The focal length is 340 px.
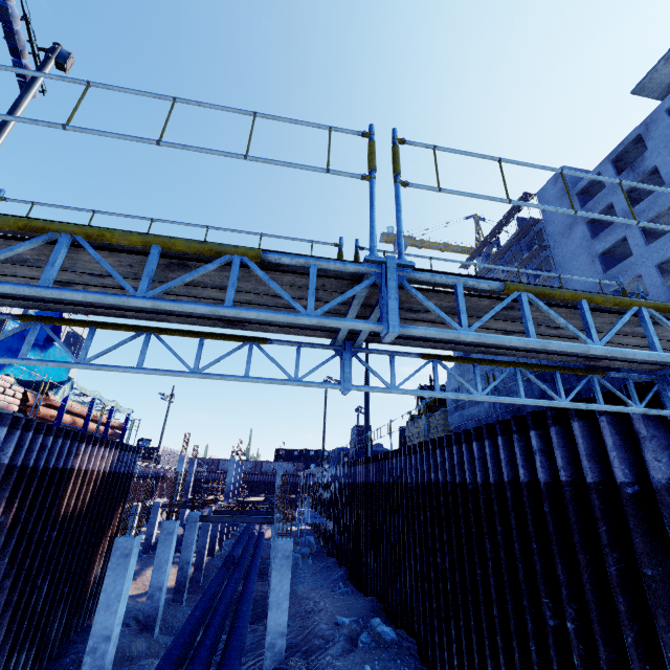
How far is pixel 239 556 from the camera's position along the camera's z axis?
903 inches

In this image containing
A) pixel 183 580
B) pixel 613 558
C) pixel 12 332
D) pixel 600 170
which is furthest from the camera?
pixel 600 170

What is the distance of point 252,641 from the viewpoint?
43.9 ft

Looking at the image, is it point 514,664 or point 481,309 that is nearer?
point 481,309

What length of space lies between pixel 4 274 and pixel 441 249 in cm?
7854

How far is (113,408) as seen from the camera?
15.7 meters

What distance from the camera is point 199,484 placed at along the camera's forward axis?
59.3 m

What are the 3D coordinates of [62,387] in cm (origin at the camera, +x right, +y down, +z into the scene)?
(-985, 191, 1209)

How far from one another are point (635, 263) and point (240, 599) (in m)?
37.3

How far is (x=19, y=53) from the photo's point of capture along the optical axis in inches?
437

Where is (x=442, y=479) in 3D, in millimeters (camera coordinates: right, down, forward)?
(3045, 4115, 9508)

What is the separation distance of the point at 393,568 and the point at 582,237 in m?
36.8

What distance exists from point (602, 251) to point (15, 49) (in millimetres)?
41638

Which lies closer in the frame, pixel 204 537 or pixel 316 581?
pixel 316 581

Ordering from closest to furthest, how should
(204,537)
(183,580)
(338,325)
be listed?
1. (338,325)
2. (183,580)
3. (204,537)

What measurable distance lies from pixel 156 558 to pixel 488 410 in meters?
15.2

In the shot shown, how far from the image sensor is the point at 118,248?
2.30 metres

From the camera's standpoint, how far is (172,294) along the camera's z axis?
112 inches

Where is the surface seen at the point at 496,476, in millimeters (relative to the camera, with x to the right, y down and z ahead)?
(3499, 3068, 7246)

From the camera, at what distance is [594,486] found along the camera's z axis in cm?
496

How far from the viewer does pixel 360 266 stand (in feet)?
7.37

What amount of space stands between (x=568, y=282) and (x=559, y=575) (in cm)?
3779

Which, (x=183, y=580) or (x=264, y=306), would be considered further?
(x=183, y=580)
